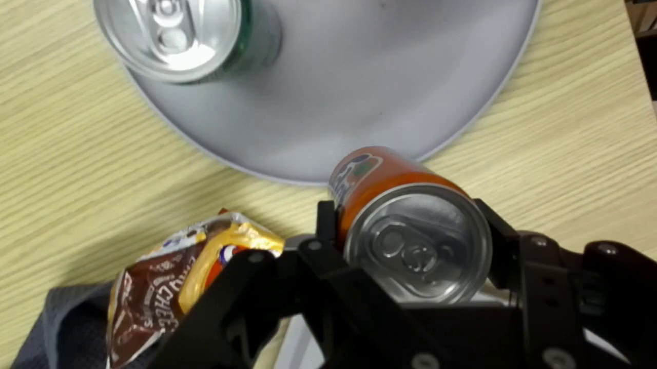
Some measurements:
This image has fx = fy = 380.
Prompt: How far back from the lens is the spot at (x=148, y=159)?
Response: 258 mm

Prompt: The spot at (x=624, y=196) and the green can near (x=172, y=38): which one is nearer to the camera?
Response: the green can near (x=172, y=38)

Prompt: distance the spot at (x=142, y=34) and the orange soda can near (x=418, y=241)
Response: 129 mm

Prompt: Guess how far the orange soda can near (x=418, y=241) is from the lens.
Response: 141 mm

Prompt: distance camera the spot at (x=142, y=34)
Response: 140 mm

